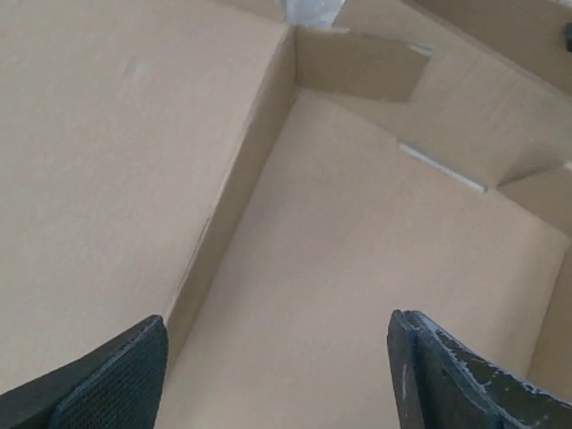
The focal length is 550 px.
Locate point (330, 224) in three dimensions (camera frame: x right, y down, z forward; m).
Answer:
(0.023, 0.005, 0.281)

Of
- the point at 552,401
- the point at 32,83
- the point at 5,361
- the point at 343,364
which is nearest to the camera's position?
the point at 552,401

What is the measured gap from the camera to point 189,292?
0.23 metres

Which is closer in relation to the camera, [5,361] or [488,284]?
[5,361]

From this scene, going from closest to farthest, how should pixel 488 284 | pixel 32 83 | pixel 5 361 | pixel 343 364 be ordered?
pixel 5 361 → pixel 32 83 → pixel 343 364 → pixel 488 284

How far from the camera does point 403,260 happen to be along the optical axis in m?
0.28

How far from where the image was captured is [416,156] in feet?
0.97

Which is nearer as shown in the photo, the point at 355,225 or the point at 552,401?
the point at 552,401

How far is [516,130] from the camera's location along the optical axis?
26.1cm

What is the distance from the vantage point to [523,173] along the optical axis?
0.28 meters

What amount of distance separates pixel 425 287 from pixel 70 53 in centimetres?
20.1

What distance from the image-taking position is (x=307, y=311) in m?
0.27

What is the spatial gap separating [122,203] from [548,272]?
23.2 centimetres

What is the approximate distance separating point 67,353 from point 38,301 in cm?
2.3

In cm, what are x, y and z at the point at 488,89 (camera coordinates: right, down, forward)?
(9.4, -5.8, 24.9)

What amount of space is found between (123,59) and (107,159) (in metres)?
0.04

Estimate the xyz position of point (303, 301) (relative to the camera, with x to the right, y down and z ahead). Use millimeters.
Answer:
(9, 44, 272)

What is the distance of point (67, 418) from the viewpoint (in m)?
0.09

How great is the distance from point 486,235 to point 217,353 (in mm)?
158

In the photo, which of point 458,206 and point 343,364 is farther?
point 458,206

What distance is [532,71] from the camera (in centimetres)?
23.7

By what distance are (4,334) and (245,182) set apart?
113mm

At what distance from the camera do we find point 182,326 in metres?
0.24
